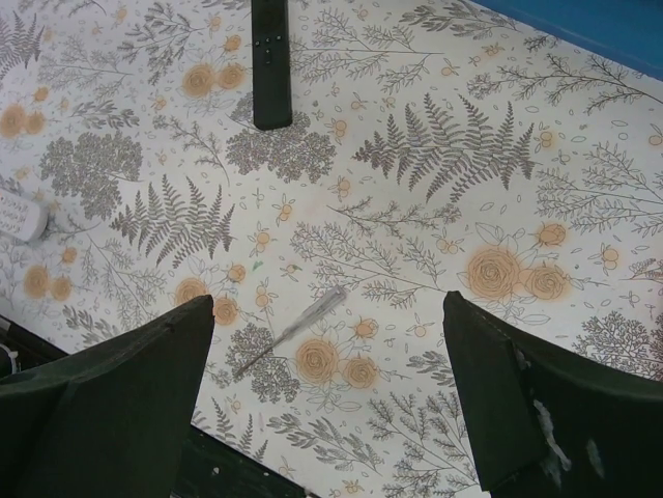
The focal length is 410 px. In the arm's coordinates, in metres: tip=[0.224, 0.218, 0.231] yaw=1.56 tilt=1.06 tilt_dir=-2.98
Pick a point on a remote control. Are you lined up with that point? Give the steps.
Remote control: at (271, 62)
Where the gripper would land if lowered vertically: (403, 313)
Error right in the picture ≈ -0.122 m
Error up in the picture ≈ 0.251 m
Picture right, in the arm's axes = (cos(yaw), sin(yaw)) = (cos(1.56), sin(1.56)) = (0.011, 1.000)
Picture up, in the arm's axes = (-sin(yaw), cos(yaw)) = (-1.000, 0.011)
Move = error right * picture right + error up * picture up = -0.122 * (0.011, 1.000) + 0.251 * (-1.000, 0.011) = (-0.252, -0.119) m
Goal = tip + move = (0.224, 0.218) + (-0.252, -0.119) = (-0.028, 0.099) m
Distance to move = sqrt((-0.252)^2 + (-0.119)^2) = 0.279 m
Lined up (within 0.02 m)? 0.279 >= 0.02, so no
